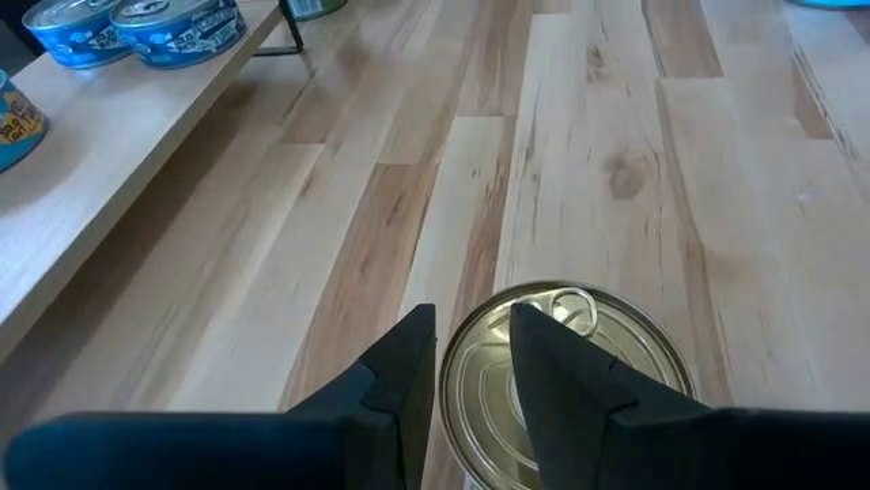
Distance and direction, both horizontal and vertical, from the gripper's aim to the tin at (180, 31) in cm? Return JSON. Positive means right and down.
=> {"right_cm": -18.9, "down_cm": -9.3}
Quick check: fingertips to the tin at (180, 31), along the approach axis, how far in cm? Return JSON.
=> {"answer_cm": 23.7}
